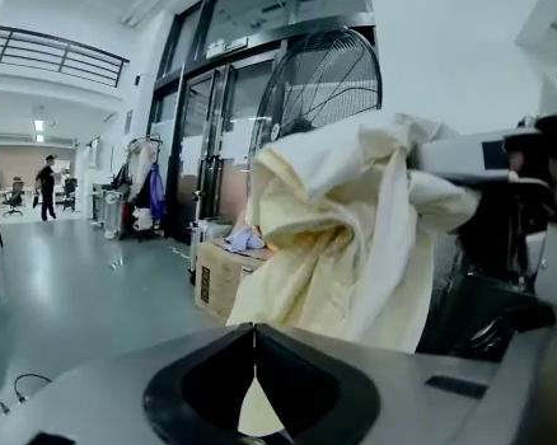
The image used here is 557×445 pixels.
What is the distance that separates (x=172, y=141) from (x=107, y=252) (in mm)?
1774

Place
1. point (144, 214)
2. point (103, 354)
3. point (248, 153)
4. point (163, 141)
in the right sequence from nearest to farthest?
point (103, 354) → point (248, 153) → point (144, 214) → point (163, 141)

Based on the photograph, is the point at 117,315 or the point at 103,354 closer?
the point at 103,354

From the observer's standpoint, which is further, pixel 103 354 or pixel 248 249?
pixel 248 249

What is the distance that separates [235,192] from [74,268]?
1.85 m

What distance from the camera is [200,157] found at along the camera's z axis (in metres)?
2.22

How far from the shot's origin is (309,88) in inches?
66.01

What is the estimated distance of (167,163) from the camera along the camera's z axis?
2501 millimetres

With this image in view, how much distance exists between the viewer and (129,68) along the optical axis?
2716 millimetres

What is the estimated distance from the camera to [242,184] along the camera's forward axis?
2042 mm

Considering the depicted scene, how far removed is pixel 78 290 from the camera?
93.5cm

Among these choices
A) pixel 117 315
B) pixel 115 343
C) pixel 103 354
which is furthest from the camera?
pixel 117 315

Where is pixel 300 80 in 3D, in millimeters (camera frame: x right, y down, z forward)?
(269, -1480, 1771)

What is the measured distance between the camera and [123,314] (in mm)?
916

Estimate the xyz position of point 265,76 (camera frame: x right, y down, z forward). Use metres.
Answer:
(-0.105, -1.641, 1.874)

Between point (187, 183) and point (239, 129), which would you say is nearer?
point (239, 129)

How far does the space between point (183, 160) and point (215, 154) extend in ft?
2.18

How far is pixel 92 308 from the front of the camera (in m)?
0.85

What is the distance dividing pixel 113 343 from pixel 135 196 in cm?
223.7

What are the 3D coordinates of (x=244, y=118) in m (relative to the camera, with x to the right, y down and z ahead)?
(-0.353, -1.172, 1.991)

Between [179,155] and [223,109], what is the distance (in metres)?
0.96

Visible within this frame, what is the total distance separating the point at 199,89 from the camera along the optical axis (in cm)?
227.7

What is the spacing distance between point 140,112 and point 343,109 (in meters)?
3.29
